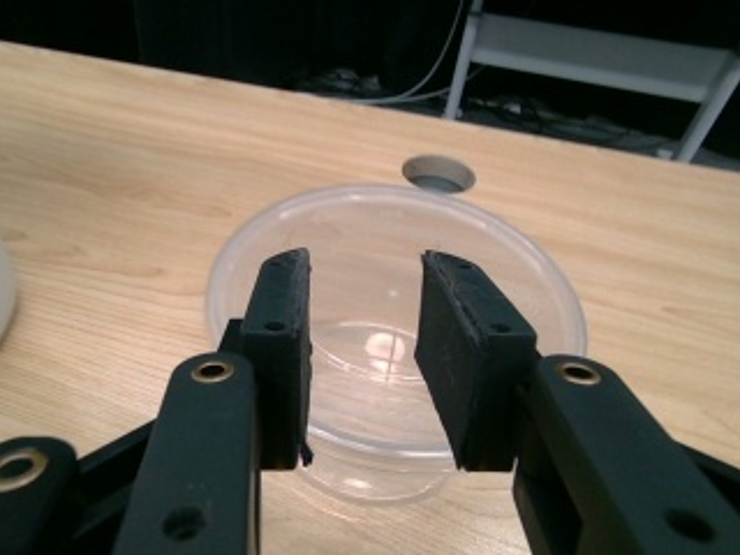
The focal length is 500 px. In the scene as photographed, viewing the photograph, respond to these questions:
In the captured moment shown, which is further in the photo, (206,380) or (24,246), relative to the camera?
(24,246)

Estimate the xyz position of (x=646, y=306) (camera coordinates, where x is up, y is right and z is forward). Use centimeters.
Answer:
(-1.5, 14.1, 27.1)

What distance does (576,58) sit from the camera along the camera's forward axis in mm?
1562

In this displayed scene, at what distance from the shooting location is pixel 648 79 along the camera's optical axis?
1551 millimetres

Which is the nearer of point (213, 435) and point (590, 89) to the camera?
point (213, 435)

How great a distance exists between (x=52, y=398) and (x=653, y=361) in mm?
263

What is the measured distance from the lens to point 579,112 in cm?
185.0

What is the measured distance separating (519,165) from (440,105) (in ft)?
5.155

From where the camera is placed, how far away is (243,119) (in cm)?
37.9

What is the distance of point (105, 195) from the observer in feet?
0.956

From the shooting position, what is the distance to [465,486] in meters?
0.186

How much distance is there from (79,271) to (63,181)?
9.0 cm

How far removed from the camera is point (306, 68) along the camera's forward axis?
6.463ft

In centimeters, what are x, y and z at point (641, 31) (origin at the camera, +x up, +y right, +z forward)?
(72.0, 78.8, 153.7)

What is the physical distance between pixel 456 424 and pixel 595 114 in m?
2.002

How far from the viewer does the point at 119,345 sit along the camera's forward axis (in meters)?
0.213

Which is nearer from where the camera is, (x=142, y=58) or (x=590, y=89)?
(x=142, y=58)

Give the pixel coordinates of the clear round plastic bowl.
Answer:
(398, 336)
